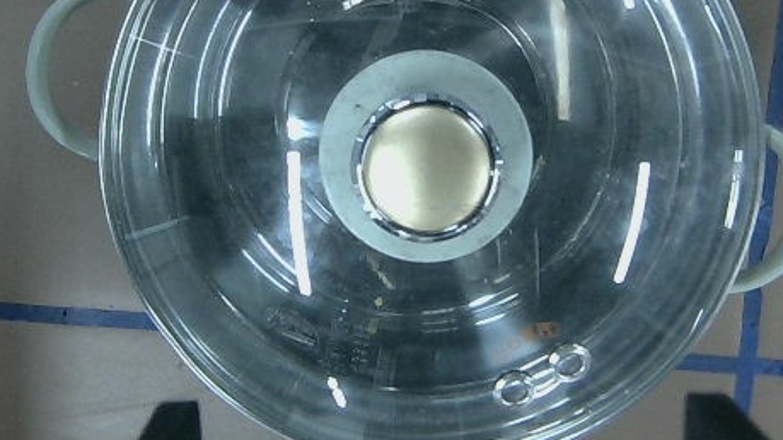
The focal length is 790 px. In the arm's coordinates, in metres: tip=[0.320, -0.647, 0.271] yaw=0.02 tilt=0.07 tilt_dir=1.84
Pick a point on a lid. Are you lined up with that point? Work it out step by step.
Lid: at (434, 140)
Spot straight below the gripper: (411, 211)
Gap right in the picture: about 0.004 m
Gap up in the picture: about 0.051 m
Picture right, in the arm's axes = (cos(yaw), sin(yaw)) = (cos(0.02), sin(0.02)) = (1.000, 0.020)
Picture up, in the arm's axes = (-sin(yaw), cos(yaw)) = (-0.020, 1.000)
Move = gap right * picture right + gap up * picture up = 0.004 * (1.000, 0.020) + 0.051 * (-0.020, 1.000) = (0.003, 0.051) m
Target = tip + move = (0.320, -0.647) + (0.003, 0.051) = (0.323, -0.596) m
Length of the move = sqrt(0.003^2 + 0.051^2) = 0.051 m
Lined up (within 0.02 m)? 0.051 >= 0.02, so no
